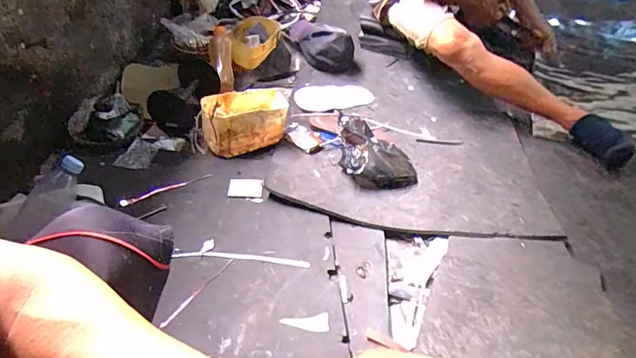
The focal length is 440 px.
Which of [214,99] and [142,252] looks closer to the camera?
[142,252]

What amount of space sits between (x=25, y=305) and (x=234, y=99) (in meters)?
0.839

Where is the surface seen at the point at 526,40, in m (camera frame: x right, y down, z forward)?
(0.690, -0.467, 1.566)

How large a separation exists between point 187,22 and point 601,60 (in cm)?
129.4

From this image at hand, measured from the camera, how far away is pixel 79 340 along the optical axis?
0.869 feet

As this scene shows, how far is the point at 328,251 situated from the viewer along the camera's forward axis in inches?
33.16

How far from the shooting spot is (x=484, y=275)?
818 millimetres

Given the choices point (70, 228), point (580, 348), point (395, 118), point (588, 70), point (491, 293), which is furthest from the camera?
point (588, 70)

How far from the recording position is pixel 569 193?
98.3 centimetres

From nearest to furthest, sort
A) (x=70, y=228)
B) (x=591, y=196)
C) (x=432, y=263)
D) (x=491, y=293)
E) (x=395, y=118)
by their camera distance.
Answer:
(x=70, y=228) < (x=491, y=293) < (x=432, y=263) < (x=591, y=196) < (x=395, y=118)

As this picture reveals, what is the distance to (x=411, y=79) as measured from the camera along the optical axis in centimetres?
142.1

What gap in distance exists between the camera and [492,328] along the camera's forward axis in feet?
2.433

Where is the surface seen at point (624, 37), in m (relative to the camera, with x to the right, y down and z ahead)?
(0.993, -0.466, 1.562)

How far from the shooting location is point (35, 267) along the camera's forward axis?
0.951 feet

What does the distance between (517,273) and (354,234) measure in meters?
0.289

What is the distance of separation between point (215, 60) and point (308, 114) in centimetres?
33.4

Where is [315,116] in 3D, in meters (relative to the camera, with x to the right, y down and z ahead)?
(-0.011, -0.168, 1.181)

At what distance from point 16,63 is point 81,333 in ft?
2.668

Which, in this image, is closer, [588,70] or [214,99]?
[214,99]

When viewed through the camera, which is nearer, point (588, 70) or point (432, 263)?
point (432, 263)

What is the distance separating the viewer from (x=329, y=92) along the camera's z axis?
130.5cm

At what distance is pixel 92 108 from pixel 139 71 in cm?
25.0

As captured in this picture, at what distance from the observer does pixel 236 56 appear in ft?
4.116
